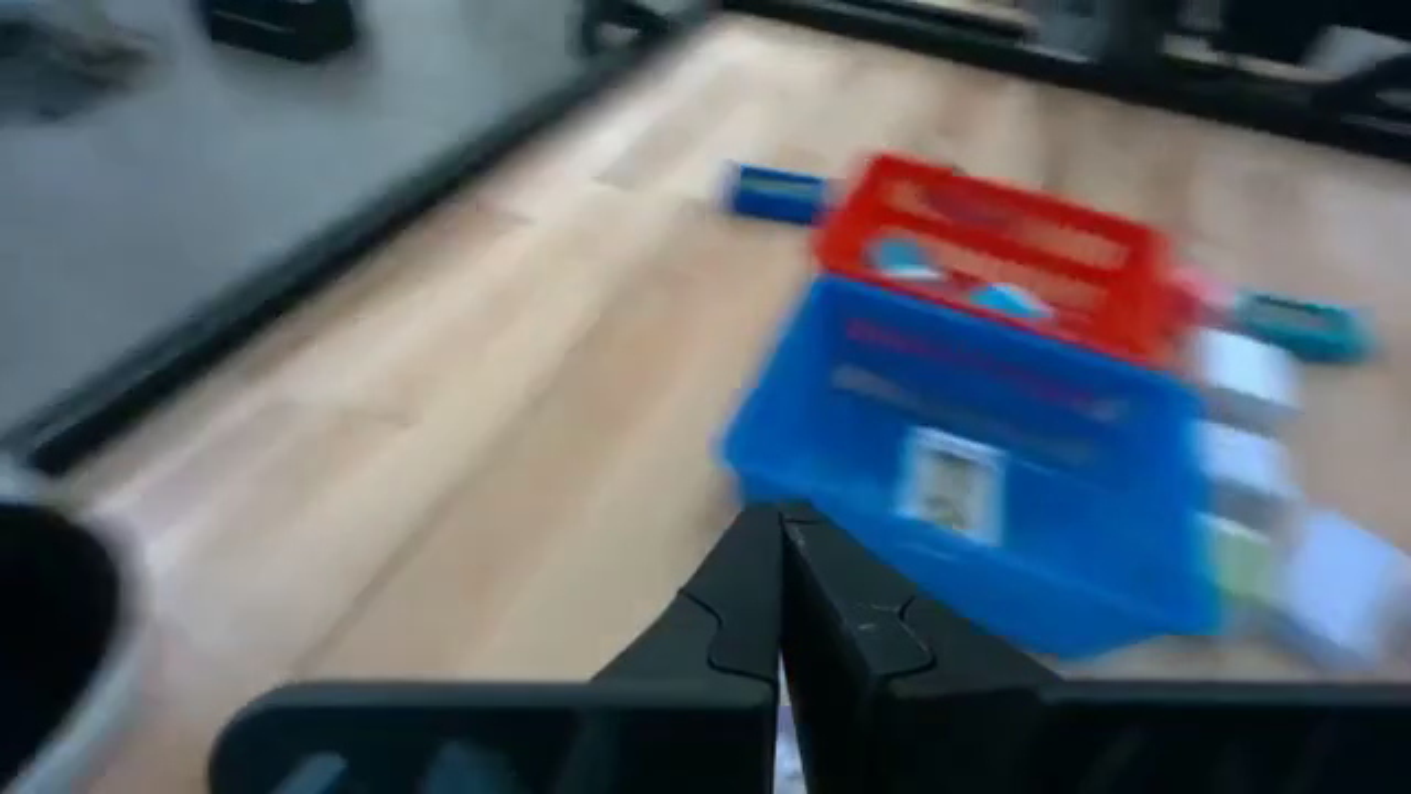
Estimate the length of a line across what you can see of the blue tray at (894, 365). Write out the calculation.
Physical size: about 15.2 cm
Edge pixels: (746, 403), (1205, 545)
Size in the image = sqrt((1205 - 746)^2 + (545 - 403)^2) = 480 px
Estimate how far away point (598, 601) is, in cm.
25.8
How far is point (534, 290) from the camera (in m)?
0.376
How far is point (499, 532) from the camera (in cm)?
27.4
